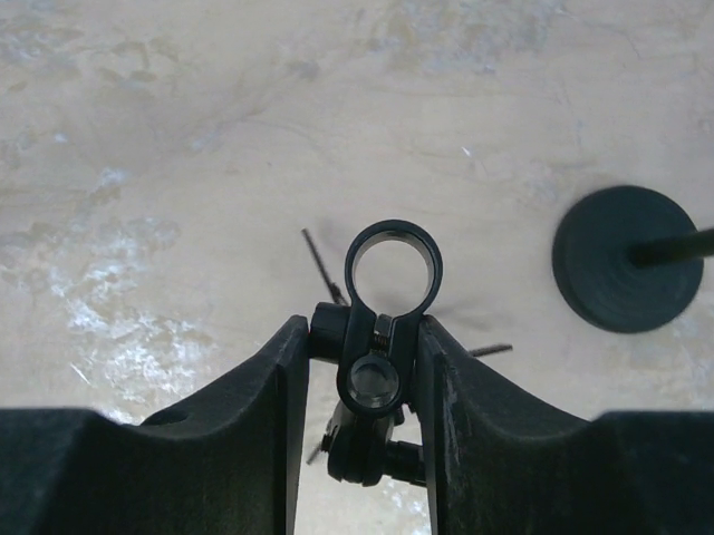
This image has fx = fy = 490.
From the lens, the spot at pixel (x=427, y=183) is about 35.9 cm away.
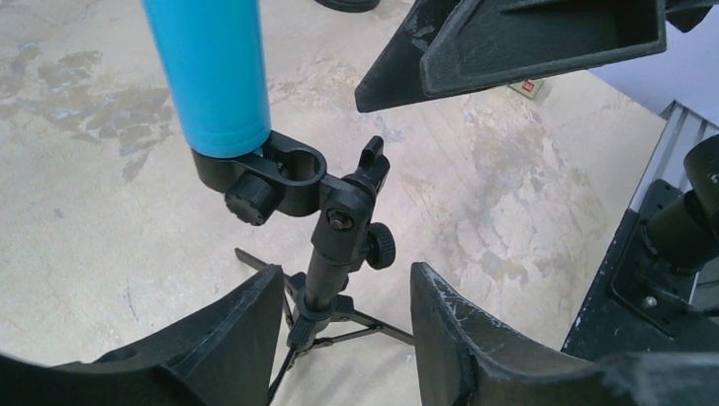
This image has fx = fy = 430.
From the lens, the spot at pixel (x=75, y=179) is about 34.8 cm away.
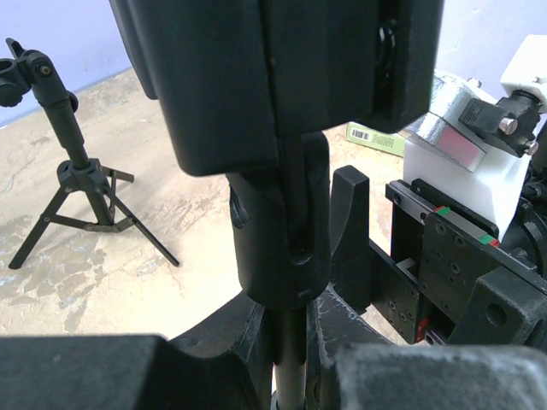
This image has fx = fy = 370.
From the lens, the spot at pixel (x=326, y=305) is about 9.8 cm away.
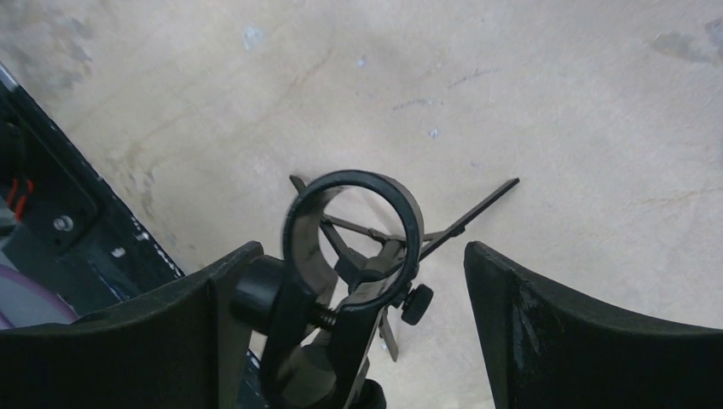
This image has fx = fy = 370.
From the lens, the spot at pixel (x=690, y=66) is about 22.1 cm away.
